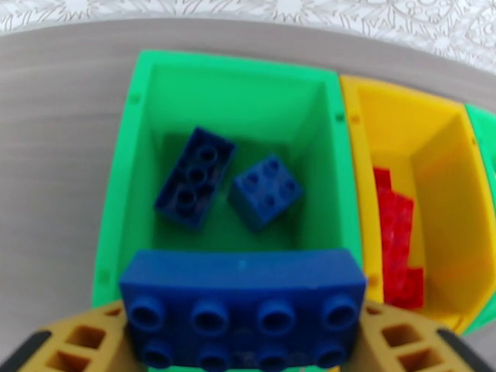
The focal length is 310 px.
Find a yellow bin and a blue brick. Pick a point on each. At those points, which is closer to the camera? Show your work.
Yellow bin: at (413, 133), depth ≈ 22.1 cm
Blue brick: at (264, 191), depth ≈ 18.2 cm
Depths: 18.2 < 22.1
Answer: blue brick
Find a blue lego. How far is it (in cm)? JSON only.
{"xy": [217, 312], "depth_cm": 6.4}
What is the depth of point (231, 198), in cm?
20.6
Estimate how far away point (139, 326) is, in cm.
6.6
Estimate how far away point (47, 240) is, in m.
0.186
